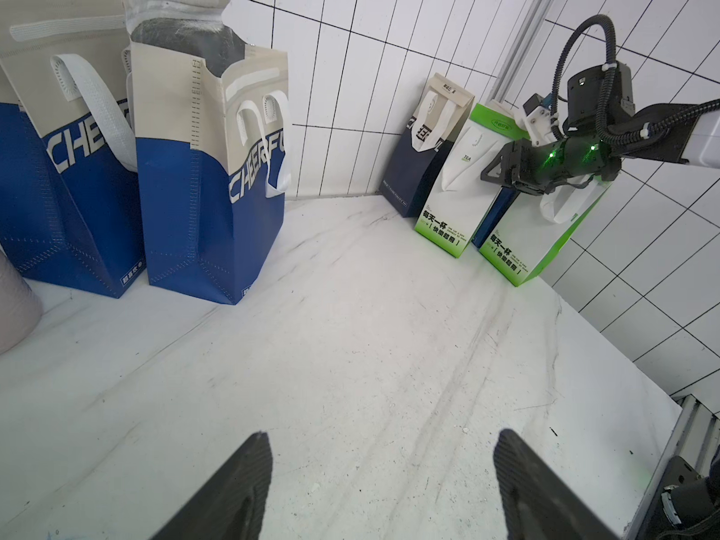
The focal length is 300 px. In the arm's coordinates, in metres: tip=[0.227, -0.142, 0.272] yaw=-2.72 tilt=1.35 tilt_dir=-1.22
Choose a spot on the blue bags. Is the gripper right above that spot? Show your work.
Blue bags: pixel (203, 210)
Going straight down, the gripper lands: below the picture
Offset right in the picture ≈ -0.156 m
Offset up in the picture ≈ 0.262 m
Picture right, in the arm's axes = (cos(yaw), sin(yaw)) = (cos(-2.72), sin(-2.72)) = (-0.912, -0.409)
Picture up, in the arm's axes = (-sin(yaw), cos(yaw)) = (0.409, -0.912)
Move = offset right · picture right + offset up · picture up = -0.156 · (-0.912, -0.409) + 0.262 · (0.409, -0.912) = (0.249, -0.175) m
Target = tip + move = (0.227, -0.142) + (0.249, -0.175) = (0.476, -0.317) m
Distance to move = √(0.249² + (-0.175)²) = 0.304 m
Lined up (within 0.02 m)? 0.304 ≥ 0.02, so no
